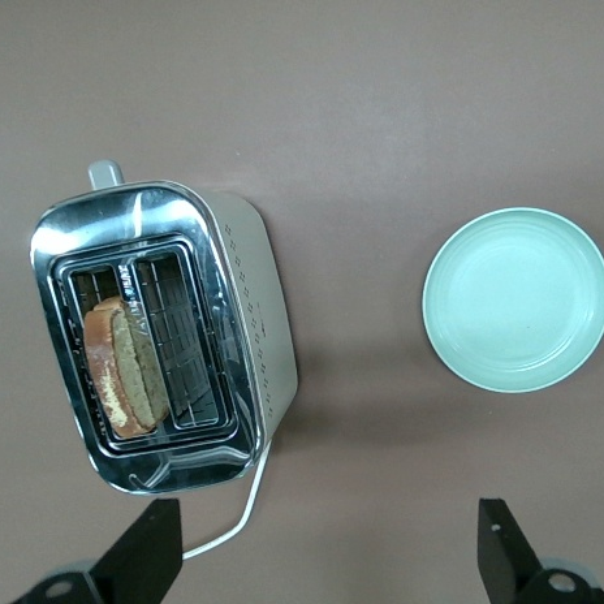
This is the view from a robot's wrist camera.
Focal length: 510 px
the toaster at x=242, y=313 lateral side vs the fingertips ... left
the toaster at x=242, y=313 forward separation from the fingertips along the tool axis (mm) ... 236
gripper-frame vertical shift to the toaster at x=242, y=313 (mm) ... up 46
